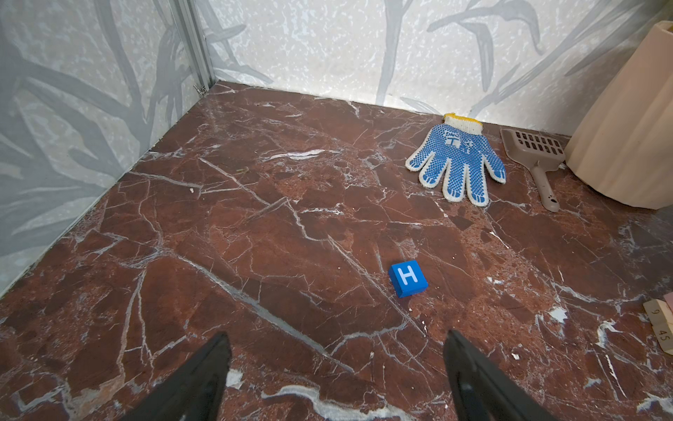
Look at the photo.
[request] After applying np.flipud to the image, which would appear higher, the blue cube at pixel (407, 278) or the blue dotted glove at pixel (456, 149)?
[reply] the blue cube
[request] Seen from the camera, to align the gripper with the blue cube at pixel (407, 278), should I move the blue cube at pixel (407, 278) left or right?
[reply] left
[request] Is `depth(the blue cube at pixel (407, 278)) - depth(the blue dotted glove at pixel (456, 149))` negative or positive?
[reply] negative
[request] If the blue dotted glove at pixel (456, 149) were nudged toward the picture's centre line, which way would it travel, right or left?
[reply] left
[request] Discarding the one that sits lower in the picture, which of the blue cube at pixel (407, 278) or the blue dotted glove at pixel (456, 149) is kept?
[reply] the blue dotted glove
